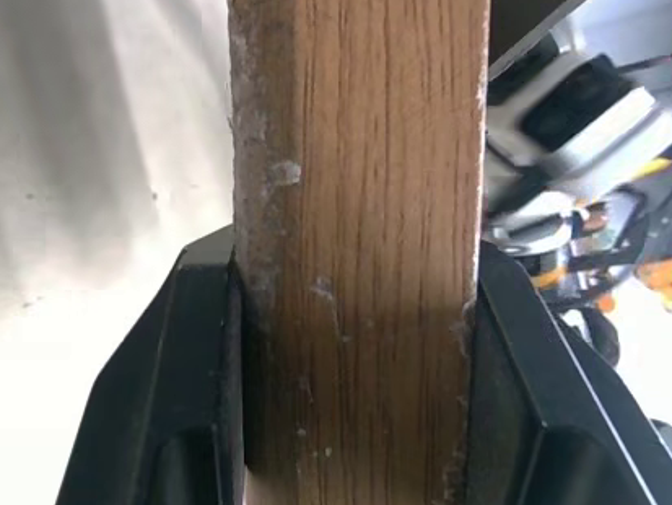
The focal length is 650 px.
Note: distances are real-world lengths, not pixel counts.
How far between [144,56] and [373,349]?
195mm

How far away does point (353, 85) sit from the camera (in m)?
0.07

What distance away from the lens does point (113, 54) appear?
0.21 m

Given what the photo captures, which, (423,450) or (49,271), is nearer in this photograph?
(423,450)

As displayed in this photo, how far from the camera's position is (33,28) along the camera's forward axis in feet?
0.57

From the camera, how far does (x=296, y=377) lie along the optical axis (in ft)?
0.24

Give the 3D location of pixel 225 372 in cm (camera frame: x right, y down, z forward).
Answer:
(-1.1, 1.2, 6.5)

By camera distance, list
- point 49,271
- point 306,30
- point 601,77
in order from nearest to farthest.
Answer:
1. point 306,30
2. point 49,271
3. point 601,77

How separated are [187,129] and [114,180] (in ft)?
0.21

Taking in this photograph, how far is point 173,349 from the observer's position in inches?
2.64

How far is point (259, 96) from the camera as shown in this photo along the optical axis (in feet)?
0.22

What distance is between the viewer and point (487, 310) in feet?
0.24

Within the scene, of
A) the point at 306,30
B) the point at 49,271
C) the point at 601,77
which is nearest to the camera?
the point at 306,30

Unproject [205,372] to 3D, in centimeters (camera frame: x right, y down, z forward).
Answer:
(-1.3, 1.2, 6.4)

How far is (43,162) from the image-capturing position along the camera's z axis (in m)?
0.17

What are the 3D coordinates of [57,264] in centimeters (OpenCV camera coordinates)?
(-7.5, 0.3, 16.7)

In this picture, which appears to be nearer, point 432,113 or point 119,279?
point 432,113

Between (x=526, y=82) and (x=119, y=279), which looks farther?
(x=526, y=82)

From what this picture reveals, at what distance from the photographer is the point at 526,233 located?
0.27 m

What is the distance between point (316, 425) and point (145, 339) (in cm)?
2.2

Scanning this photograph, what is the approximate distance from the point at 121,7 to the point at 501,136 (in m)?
0.15

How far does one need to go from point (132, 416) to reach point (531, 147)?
8.30 inches
